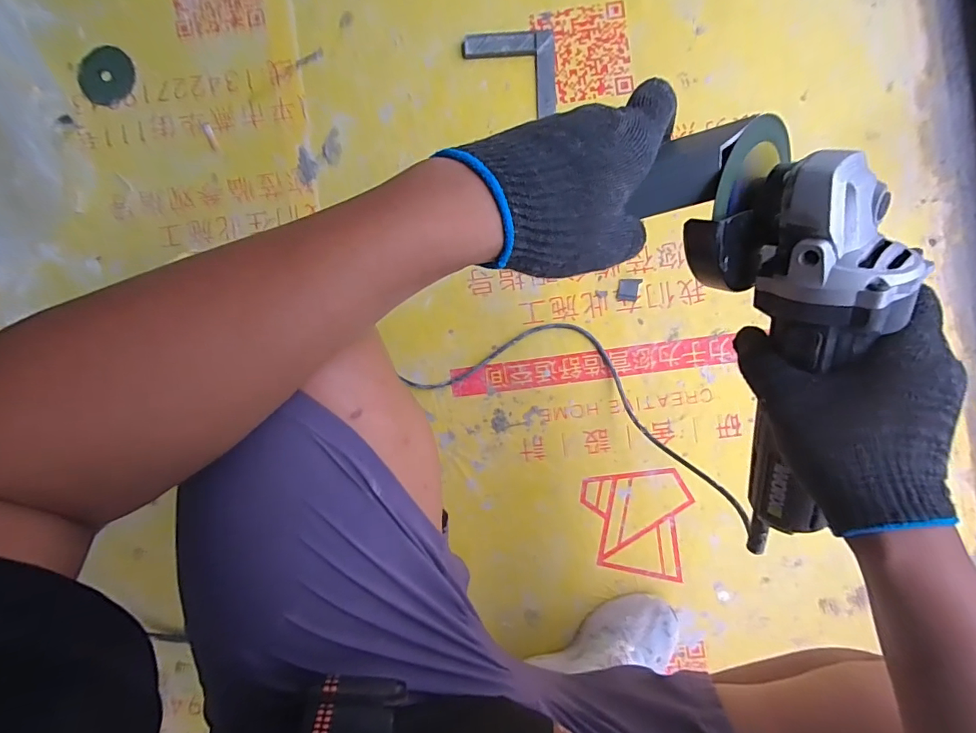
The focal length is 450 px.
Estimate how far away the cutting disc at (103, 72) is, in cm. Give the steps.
Opposite edges: (106, 45), (106, 107)
Real size ≈ 9.7 cm
Size in pixels = 107 − 45 = 62 px
Depth = focal length × real size ÷ size in pixels = 450 × 9.7 ÷ 62 = 70.4 cm
